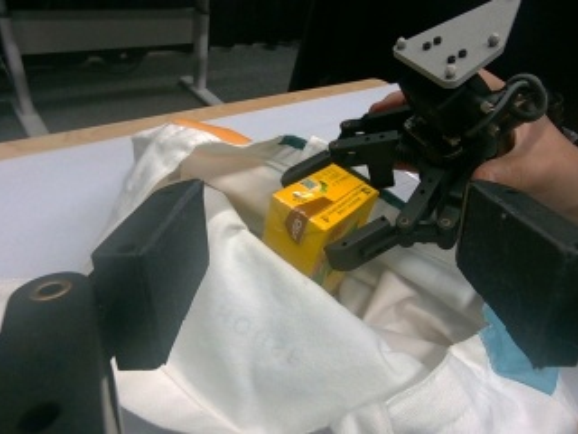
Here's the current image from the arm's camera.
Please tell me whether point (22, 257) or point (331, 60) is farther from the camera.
point (331, 60)
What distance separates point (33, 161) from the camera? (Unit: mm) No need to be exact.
383 millimeters
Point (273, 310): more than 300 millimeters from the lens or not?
no
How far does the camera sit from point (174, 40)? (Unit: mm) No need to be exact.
1869 millimeters
